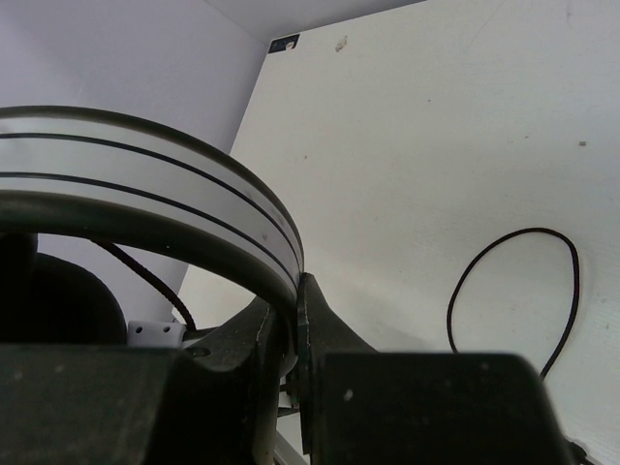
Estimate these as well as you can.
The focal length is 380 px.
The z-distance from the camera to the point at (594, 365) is 32.8 cm.
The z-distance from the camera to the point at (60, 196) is 7.5 cm.
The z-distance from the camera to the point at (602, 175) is 36.0 cm.
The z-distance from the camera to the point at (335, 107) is 66.9 cm.
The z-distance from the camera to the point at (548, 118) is 40.7 cm.
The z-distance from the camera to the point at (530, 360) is 36.3 cm.
